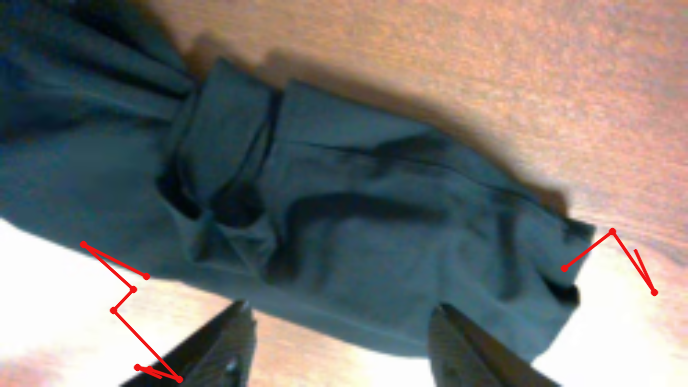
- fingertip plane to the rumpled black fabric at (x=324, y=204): 5.1 inches
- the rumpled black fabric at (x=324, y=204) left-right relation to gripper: Left
